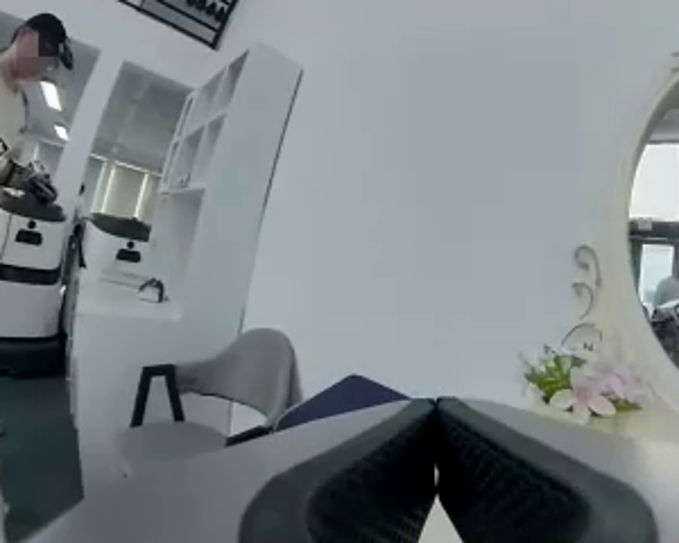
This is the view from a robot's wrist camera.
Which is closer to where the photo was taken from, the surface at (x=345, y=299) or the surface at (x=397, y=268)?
The surface at (x=397, y=268)
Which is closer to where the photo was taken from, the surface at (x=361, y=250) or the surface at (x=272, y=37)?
The surface at (x=361, y=250)
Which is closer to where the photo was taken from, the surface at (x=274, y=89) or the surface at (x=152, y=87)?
The surface at (x=274, y=89)
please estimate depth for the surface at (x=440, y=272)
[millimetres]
715 millimetres
